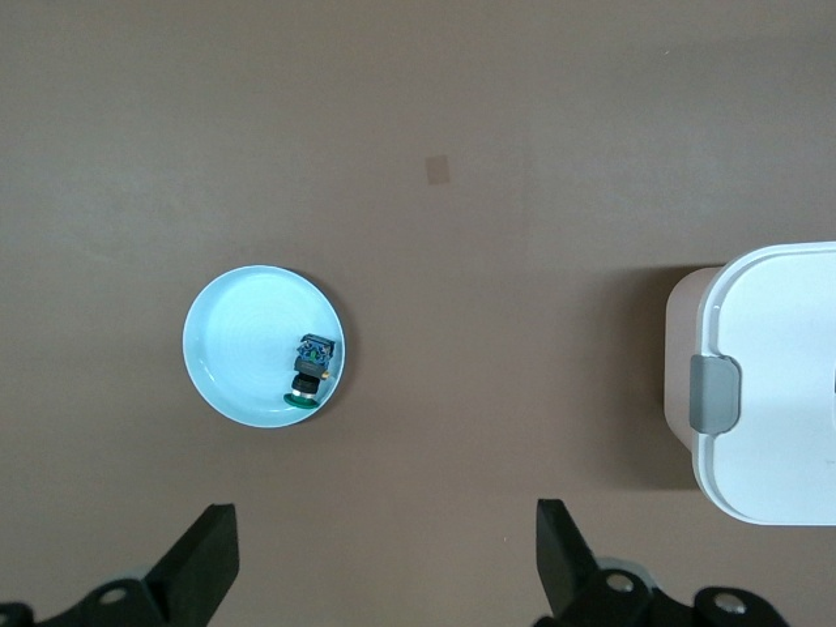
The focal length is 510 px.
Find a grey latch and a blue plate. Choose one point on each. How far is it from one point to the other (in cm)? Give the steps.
Grey latch: at (715, 375), depth ≈ 40.9 cm
Blue plate: at (248, 320), depth ≈ 57.8 cm
Difference across the image ≈ 43.9 cm
Depth difference = 57.8 - 40.9 = 16.9 cm
Total distance = √(difference across the image² + depth difference²) = √(43.9² + 16.9²) = 47.0 cm
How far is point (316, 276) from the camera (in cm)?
56.9
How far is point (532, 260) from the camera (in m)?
0.553
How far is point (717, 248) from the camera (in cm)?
54.0
